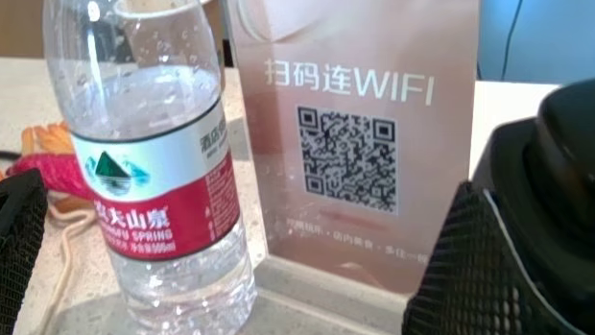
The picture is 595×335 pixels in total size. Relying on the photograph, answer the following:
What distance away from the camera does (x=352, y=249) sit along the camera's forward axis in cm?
29.6

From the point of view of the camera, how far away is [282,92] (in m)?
0.27

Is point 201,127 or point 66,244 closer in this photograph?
point 201,127

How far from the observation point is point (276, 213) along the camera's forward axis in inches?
12.29

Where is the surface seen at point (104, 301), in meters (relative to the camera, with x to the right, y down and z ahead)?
(-0.105, 0.073, 0.325)

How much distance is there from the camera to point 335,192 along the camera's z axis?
28.5 cm

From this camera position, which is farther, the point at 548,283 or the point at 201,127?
the point at 201,127

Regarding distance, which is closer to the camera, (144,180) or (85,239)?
(144,180)

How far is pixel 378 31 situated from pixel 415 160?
2.10 inches

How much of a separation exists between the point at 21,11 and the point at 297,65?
7.165 feet

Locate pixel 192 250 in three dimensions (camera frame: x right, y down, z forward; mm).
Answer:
(-44, 35, 256)

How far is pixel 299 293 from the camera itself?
312 millimetres

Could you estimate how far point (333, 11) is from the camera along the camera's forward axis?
0.24 metres

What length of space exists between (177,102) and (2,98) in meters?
0.44

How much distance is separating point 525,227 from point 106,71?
0.18 metres

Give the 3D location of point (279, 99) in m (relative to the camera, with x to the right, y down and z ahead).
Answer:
(-0.008, -0.029, 0.276)

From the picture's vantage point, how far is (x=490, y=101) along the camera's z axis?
46.5 centimetres

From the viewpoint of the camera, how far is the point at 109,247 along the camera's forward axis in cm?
26.4

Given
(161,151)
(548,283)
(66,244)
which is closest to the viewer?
(548,283)

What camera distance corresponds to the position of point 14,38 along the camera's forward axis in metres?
2.19

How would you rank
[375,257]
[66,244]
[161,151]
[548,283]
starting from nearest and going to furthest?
1. [548,283]
2. [161,151]
3. [375,257]
4. [66,244]

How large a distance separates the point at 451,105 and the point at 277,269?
0.14 m

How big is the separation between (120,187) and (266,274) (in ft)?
0.37
